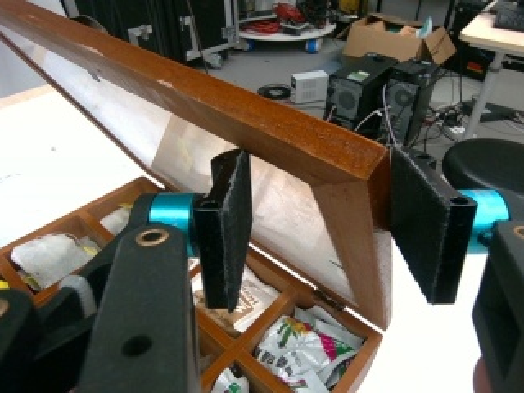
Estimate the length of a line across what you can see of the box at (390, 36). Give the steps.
Physical size ≈ 65.4 cm
Opposite edges: (349, 33), (450, 41)
Apparent size = √((450 − 349)² + (41 − 33)²) = 101 px
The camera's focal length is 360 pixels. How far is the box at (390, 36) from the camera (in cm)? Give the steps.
Depth = focal length × physical size / apparent size = 360 × 65.4 / 101 = 233.1 cm
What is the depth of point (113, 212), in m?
0.314
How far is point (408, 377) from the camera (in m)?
0.257
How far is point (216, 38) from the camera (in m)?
2.379
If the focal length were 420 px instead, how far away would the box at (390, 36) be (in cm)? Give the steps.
Depth = focal length × physical size / apparent size = 420 × 65.4 / 101 = 272.0 cm
